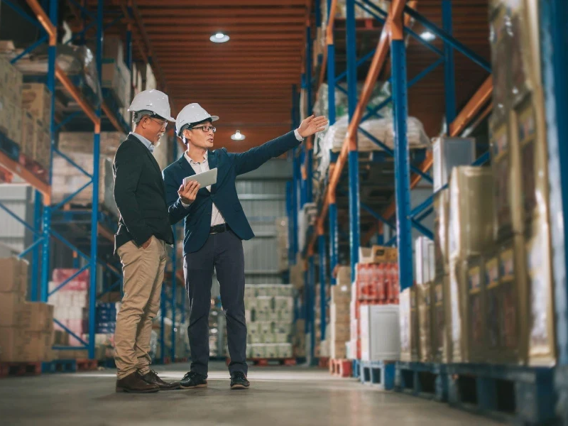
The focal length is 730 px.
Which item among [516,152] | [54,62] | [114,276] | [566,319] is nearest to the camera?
[566,319]

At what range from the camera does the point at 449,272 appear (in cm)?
341

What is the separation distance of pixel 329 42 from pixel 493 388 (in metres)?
8.28

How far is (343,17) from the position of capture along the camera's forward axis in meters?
9.93

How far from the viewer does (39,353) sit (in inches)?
331

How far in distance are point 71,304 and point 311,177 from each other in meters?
5.75

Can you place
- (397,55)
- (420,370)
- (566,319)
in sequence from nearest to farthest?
(566,319)
(420,370)
(397,55)

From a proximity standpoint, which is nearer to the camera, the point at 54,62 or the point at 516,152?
the point at 516,152

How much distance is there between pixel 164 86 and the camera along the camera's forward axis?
1792cm

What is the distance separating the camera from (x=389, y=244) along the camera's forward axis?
639 inches

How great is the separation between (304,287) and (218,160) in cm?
1191

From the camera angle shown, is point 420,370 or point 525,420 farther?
point 420,370

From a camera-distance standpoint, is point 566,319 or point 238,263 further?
point 238,263

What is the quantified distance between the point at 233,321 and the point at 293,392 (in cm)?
62

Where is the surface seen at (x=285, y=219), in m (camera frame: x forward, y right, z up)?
(20.08, 0.05, -0.19)

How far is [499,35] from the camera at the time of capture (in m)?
2.74

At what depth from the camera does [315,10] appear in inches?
543

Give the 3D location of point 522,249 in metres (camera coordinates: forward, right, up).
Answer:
(2.42, 0.79, -0.12)

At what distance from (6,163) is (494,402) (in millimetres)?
6773

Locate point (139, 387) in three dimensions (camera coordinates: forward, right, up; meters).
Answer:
(4.28, -0.85, -1.02)

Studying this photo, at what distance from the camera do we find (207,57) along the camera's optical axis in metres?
16.3

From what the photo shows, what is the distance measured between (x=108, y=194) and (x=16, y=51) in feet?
8.50

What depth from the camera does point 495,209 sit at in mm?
2714
